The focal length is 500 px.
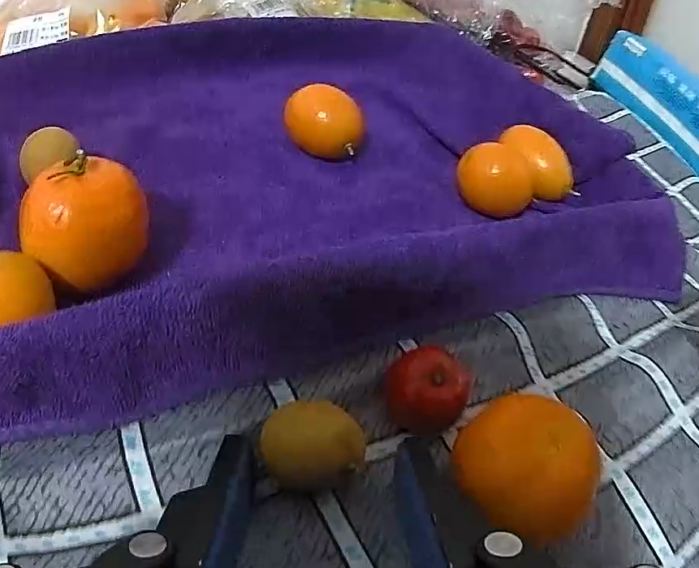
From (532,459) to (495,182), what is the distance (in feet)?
0.404

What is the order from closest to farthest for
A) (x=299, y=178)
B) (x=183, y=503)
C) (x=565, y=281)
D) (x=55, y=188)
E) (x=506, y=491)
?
1. (x=183, y=503)
2. (x=506, y=491)
3. (x=55, y=188)
4. (x=565, y=281)
5. (x=299, y=178)

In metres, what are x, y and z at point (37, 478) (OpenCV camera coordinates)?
(-0.079, 0.048, 0.101)

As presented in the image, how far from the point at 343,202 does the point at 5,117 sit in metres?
0.180

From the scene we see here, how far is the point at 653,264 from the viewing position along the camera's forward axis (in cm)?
19.1

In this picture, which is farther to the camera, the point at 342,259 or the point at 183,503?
the point at 342,259

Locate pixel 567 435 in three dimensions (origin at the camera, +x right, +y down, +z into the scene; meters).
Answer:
(0.054, 0.036, 0.109)

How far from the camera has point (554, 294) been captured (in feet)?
0.589

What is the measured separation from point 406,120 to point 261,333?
179 mm

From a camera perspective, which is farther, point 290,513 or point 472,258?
point 472,258

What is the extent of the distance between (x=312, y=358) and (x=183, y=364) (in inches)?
1.42

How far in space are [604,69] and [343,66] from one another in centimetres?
23.3

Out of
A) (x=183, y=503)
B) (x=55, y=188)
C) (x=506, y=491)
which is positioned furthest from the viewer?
(x=55, y=188)

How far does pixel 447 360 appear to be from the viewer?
132 millimetres

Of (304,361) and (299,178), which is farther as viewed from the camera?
(299,178)

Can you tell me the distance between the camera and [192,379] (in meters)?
0.120

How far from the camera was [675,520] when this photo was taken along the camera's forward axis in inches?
4.77

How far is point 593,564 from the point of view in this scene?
4.34 inches

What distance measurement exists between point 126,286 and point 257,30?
189 mm

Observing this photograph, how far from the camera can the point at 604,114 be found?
33.3 centimetres

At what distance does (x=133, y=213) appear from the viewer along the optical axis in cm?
13.7

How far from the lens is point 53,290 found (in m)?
0.123

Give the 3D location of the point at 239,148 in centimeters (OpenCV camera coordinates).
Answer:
(-4.8, -6.1, 21.3)
